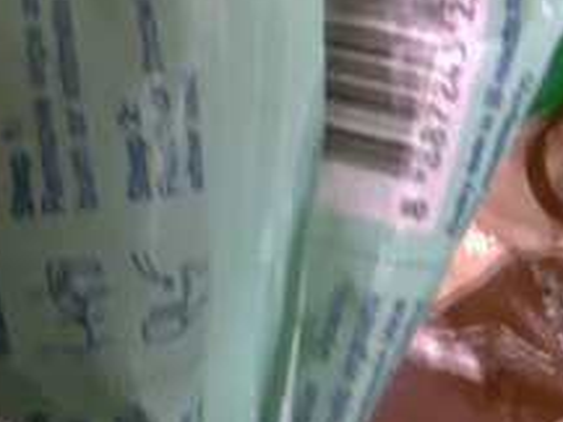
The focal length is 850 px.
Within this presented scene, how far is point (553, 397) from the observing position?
0.319 m

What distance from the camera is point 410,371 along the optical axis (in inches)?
12.17

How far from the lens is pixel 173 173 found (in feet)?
0.216

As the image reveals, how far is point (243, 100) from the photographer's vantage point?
0.066m

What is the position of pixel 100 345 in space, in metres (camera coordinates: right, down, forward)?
(-0.014, 0.011, 0.066)

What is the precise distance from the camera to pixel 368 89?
7.0cm

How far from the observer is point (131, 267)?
0.217 feet

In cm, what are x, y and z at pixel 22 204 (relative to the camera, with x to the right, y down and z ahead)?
(-2.0, 0.0, 6.3)

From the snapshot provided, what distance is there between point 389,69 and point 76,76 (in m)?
0.025

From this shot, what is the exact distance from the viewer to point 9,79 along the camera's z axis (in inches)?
2.39

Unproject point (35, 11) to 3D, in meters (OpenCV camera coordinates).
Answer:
(-0.018, -0.015, 0.060)

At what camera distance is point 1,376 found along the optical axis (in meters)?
0.066

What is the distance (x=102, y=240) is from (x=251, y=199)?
0.012 metres

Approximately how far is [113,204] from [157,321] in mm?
10

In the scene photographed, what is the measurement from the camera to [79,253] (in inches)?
2.55
